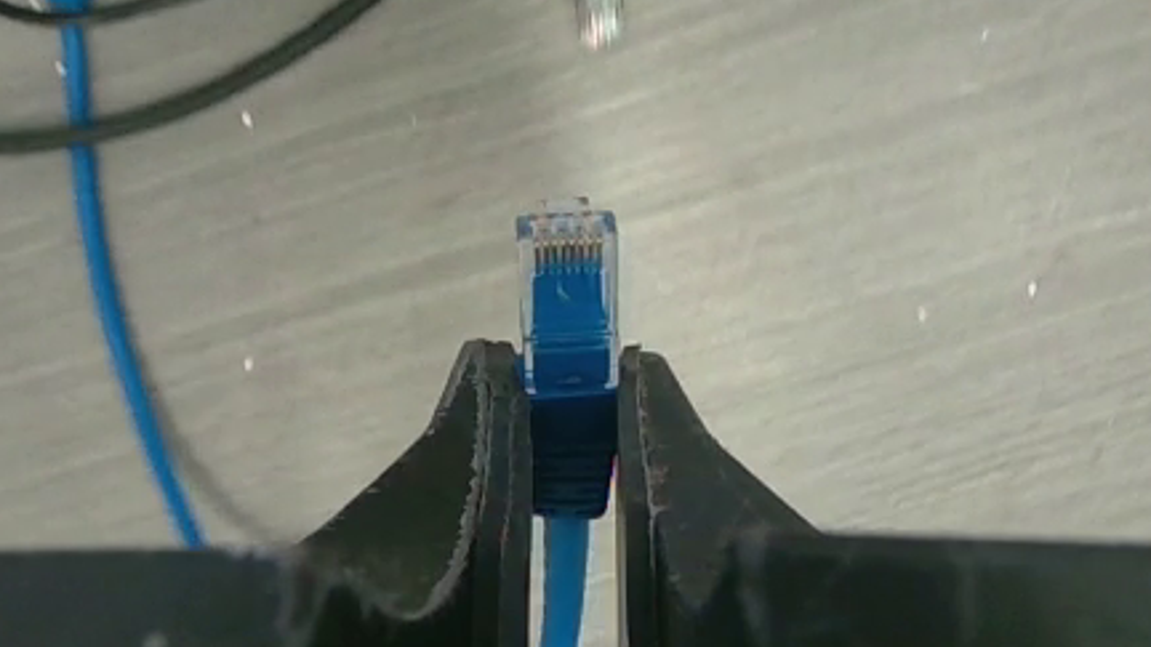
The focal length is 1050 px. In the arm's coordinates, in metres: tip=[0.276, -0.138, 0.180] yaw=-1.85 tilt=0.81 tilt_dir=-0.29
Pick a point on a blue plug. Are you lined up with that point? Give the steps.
Blue plug: at (566, 291)
Going straight down, the gripper lands at: (568, 260)
Error right in the picture ≈ -0.002 m
Error up in the picture ≈ 0.013 m (measured parallel to the ground, though from here the point appears below the landing spot)
Picture right, in the arm's axes = (cos(yaw), sin(yaw)) = (cos(-1.85), sin(-1.85)) = (-0.276, -0.961)
Picture up, in the arm's axes = (-sin(yaw), cos(yaw)) = (0.961, -0.276)
Move = error right × picture right + error up × picture up = -0.002 × (-0.276, -0.961) + 0.013 × (0.961, -0.276) = (0.013, -0.002) m
New position = tip + move = (0.276, -0.138) + (0.013, -0.002) = (0.289, -0.140) m
Length of the move = √(0.013² + (-0.002)²) = 0.013 m
Lined up (within 0.02 m)? 0.013 < 0.02, so yes
